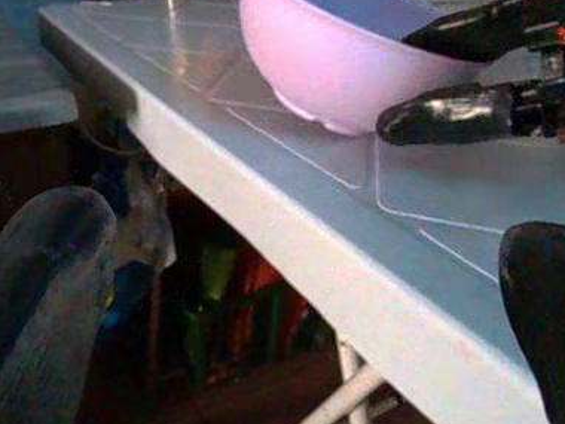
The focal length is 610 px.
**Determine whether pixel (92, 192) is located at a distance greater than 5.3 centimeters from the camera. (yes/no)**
yes

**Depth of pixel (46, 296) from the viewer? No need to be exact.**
roughly 7 centimeters

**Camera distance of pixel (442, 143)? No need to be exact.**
roughly 27 centimeters

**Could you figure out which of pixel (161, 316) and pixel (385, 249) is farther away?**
pixel (161, 316)

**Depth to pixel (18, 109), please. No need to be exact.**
roughly 36 centimeters

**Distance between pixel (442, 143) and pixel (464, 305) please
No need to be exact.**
roughly 9 centimeters

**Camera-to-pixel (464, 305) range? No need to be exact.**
roughly 20 centimeters

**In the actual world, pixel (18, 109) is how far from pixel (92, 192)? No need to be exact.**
roughly 30 centimeters

